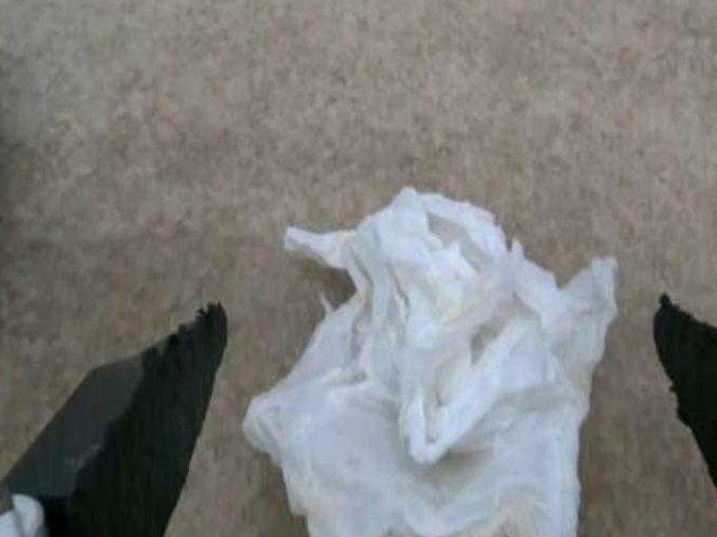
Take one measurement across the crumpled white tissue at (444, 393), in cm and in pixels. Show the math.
Actual size ≈ 8.2 cm
Opposite edges: (292, 368), (585, 417)
Size in pixels = √((585 − 292)² + (417 − 368)²) = 297 px
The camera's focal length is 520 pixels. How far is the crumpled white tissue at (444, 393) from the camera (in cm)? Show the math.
Depth = focal length × actual size / size in pixels = 520 × 8.2 / 297 = 14.4 cm
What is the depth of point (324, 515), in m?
0.115
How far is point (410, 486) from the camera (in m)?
0.118
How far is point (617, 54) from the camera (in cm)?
23.0
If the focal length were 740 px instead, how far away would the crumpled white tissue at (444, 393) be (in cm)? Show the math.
Depth = focal length × actual size / size in pixels = 740 × 8.2 / 297 = 20.4 cm
